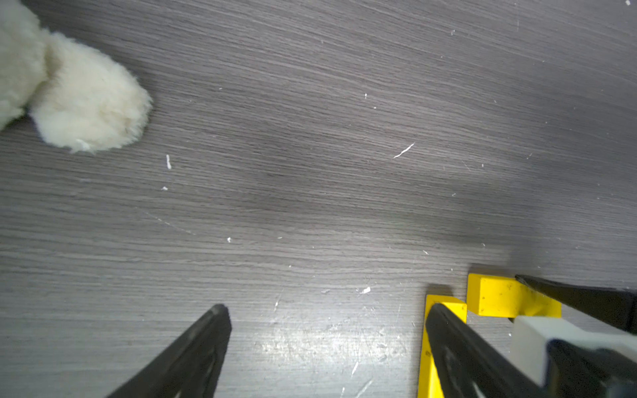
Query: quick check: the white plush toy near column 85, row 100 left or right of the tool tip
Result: left
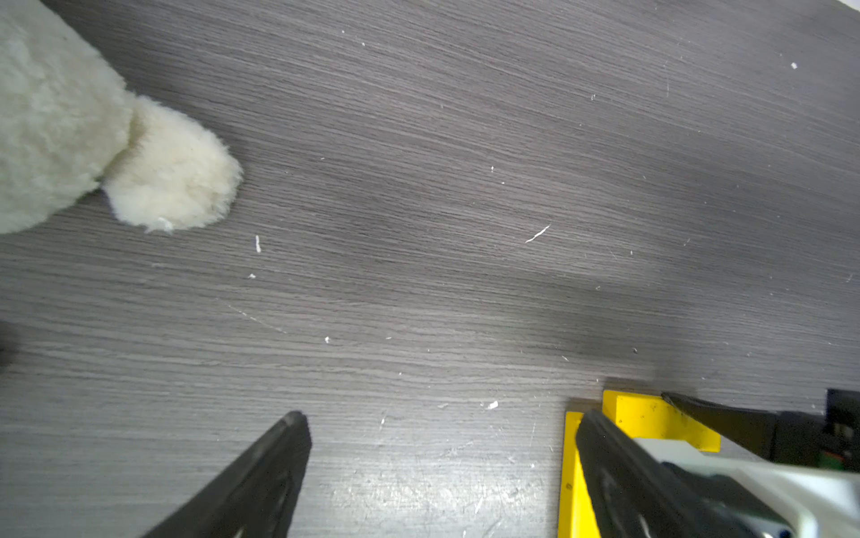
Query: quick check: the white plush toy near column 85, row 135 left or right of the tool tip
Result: left
